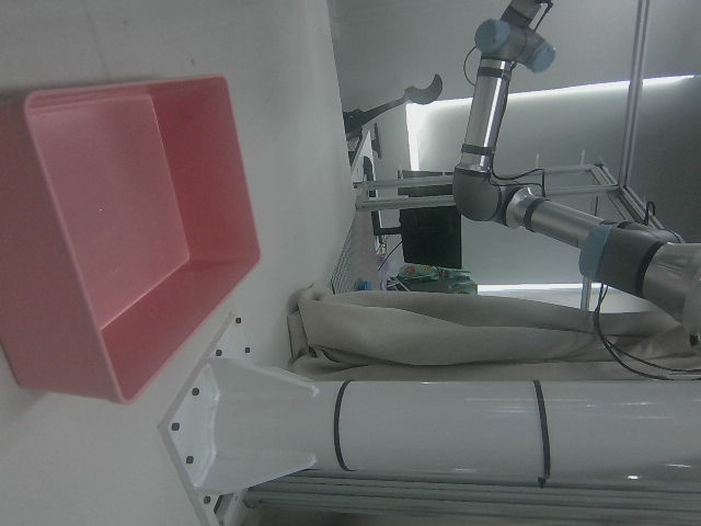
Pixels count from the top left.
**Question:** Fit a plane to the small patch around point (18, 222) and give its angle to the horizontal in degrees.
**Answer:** 85°.

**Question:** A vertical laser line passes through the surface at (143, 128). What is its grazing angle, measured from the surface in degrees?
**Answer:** 89°.

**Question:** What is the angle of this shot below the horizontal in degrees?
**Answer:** 12°.

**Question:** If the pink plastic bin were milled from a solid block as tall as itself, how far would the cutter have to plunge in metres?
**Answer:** 0.10 m.

